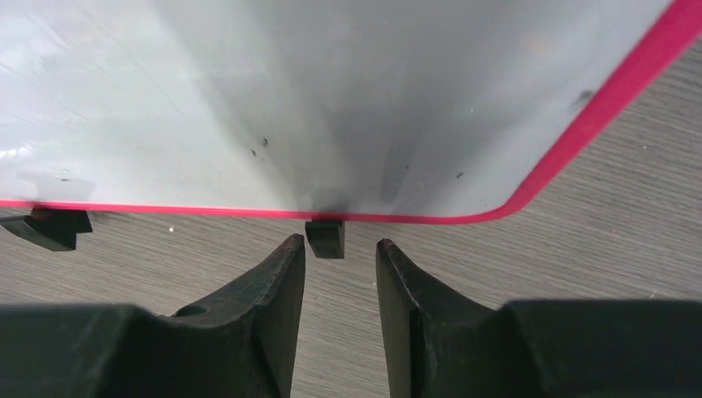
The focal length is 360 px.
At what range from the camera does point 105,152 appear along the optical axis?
10.7 centimetres

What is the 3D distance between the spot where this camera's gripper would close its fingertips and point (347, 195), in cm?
3.6

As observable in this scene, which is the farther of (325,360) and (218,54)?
(325,360)

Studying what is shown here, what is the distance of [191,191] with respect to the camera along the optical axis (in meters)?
0.130

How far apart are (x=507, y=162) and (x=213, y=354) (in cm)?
7.8

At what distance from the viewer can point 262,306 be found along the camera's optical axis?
0.258ft

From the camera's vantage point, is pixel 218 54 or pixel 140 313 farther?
pixel 218 54

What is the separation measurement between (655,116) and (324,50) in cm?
15.8

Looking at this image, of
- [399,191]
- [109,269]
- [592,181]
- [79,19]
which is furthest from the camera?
[109,269]

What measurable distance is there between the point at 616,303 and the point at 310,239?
0.404ft

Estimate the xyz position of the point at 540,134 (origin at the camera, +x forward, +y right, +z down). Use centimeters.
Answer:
(7.6, 4.2, -1.5)

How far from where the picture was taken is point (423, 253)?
18.6 cm

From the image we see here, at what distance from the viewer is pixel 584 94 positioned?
64 millimetres

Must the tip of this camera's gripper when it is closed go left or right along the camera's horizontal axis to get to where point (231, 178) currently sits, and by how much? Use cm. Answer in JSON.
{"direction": "left", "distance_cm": 3.4}

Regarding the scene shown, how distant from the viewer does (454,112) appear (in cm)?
7.3

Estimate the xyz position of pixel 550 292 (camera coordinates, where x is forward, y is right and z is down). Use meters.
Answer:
(0.187, 0.108, 0.047)

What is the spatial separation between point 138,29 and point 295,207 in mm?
83

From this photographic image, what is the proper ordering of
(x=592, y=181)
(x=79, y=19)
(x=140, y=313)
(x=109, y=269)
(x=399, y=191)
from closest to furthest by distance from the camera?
(x=140, y=313) → (x=79, y=19) → (x=399, y=191) → (x=592, y=181) → (x=109, y=269)

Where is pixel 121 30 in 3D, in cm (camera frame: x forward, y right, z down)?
(6.2, -3.9, -3.0)

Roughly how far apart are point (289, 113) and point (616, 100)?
6.4 cm

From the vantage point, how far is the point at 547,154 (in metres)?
0.084

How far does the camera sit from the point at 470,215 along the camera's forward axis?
12.7cm

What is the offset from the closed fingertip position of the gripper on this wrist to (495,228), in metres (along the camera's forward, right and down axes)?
(0.027, 0.076, -0.006)

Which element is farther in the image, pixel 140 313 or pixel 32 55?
pixel 32 55

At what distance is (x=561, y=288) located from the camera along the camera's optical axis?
0.186 m

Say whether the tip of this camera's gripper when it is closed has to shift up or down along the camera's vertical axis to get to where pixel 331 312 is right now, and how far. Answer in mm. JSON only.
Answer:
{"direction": "down", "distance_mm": 45}

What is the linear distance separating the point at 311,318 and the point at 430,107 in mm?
170
